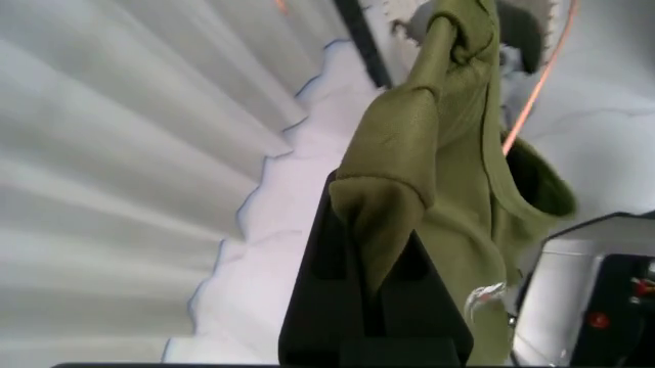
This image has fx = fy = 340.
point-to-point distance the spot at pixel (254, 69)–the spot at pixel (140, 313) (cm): 94.6
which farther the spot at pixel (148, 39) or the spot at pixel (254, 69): spot at pixel (254, 69)
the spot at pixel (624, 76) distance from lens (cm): 100.7
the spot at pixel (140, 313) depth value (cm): 115.5
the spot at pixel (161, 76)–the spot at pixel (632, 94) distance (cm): 138.6
